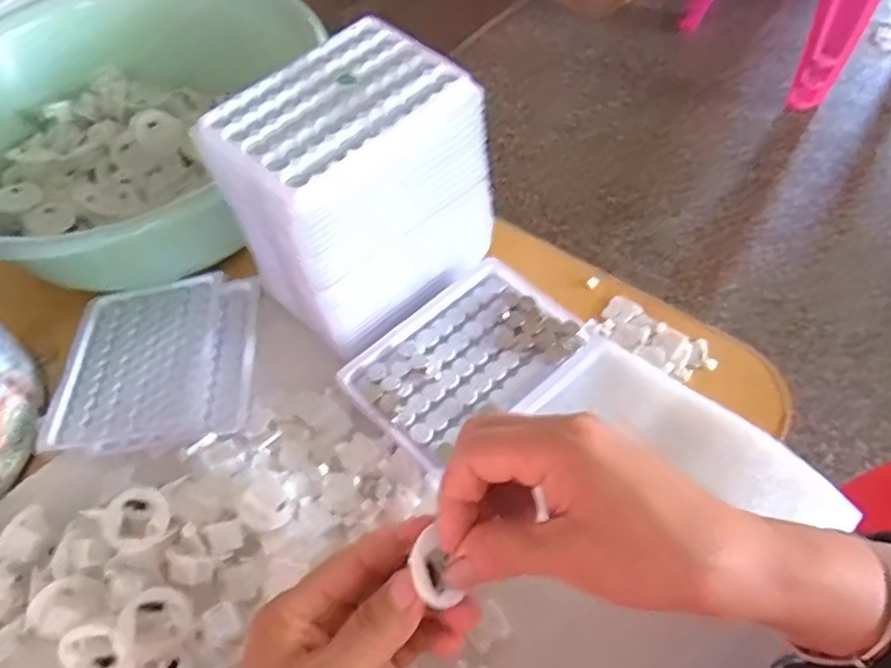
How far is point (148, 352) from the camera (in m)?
0.436
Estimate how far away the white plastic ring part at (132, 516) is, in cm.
35.8
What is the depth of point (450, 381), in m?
0.402
